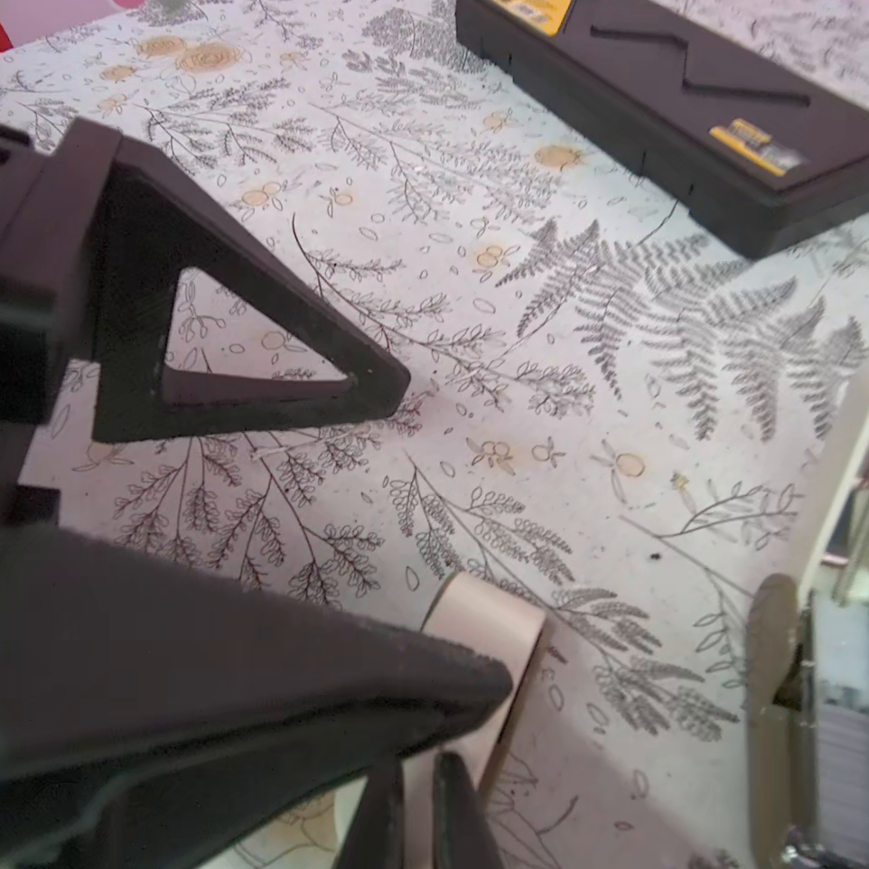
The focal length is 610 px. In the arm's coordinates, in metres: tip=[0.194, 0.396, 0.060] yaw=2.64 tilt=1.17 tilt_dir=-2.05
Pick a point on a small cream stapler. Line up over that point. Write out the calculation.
Small cream stapler: at (834, 642)
Spot straight below the gripper: (421, 850)
Gap right in the image ≈ 0.094 m
Gap up in the image ≈ 0.033 m
Image right, in the arm's axes = (cos(yaw), sin(yaw)) = (cos(2.64), sin(2.64)) = (-0.877, 0.481)
Image up, in the arm's axes = (-sin(yaw), cos(yaw)) = (-0.481, -0.877)
Move = gap right * image right + gap up * image up = 0.094 * (-0.877, 0.481) + 0.033 * (-0.481, -0.877) = (-0.098, 0.016) m
Goal = tip + move = (0.194, 0.396) + (-0.098, 0.016) = (0.096, 0.412) m
Distance to move = sqrt((-0.098)^2 + 0.016^2) = 0.099 m
Lined up before the move (within 0.02 m)? 0.099 >= 0.02, so no
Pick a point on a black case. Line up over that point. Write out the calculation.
Black case: at (647, 81)
Spot straight below the gripper: (421, 850)
Gap right in the image ≈ 0.111 m
Gap up in the image ≈ 0.283 m
Image right, in the arm's axes = (cos(yaw), sin(yaw)) = (cos(2.64), sin(2.64)) = (-0.877, 0.481)
Image up, in the arm's axes = (-sin(yaw), cos(yaw)) = (-0.481, -0.877)
Move = gap right * image right + gap up * image up = 0.111 * (-0.877, 0.481) + 0.283 * (-0.481, -0.877) = (-0.233, -0.195) m
Goal = tip + move = (0.194, 0.396) + (-0.233, -0.195) = (-0.039, 0.201) m
Distance to move = sqrt((-0.233)^2 + (-0.195)^2) = 0.304 m
Lined up before the move (within 0.02 m)? 0.304 >= 0.02, so no
